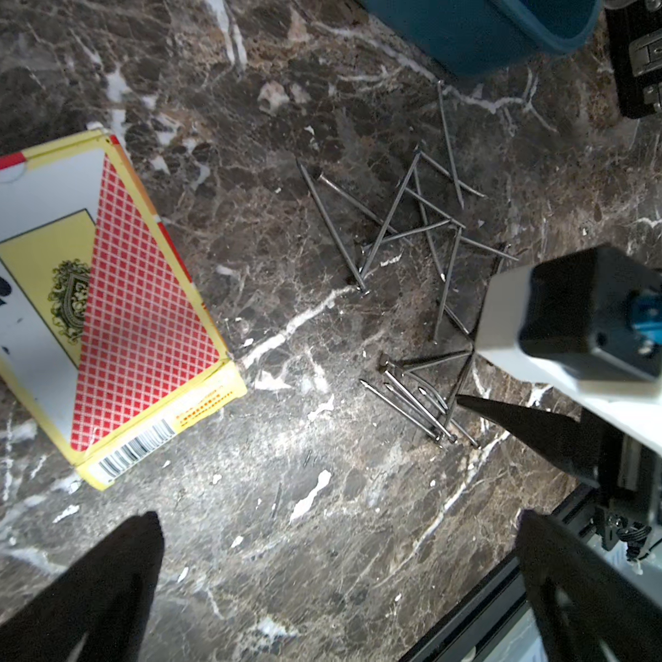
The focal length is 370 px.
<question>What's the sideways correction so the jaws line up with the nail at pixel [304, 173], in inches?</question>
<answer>left 0.7in</answer>
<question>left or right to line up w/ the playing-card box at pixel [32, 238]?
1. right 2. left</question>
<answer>2.</answer>
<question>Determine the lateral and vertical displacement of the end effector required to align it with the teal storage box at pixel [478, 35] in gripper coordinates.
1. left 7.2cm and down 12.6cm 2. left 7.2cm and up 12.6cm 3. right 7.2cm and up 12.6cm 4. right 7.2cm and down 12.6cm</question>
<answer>3.</answer>
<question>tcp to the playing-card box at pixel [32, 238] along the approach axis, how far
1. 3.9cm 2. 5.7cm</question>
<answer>2.</answer>
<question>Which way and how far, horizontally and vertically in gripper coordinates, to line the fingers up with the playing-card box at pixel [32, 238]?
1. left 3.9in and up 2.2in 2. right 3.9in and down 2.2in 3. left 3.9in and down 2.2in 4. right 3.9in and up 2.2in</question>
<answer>1.</answer>
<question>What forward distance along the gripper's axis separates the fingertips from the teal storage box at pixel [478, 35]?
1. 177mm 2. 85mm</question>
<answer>1.</answer>
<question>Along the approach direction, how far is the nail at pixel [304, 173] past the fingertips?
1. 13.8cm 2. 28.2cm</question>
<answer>1.</answer>
